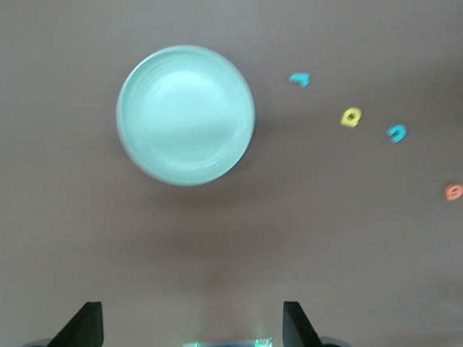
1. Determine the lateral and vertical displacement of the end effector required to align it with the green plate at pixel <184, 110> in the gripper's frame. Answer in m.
left 0.032 meters and up 0.158 meters
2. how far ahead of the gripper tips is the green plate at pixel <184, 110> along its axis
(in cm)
30.6 centimeters
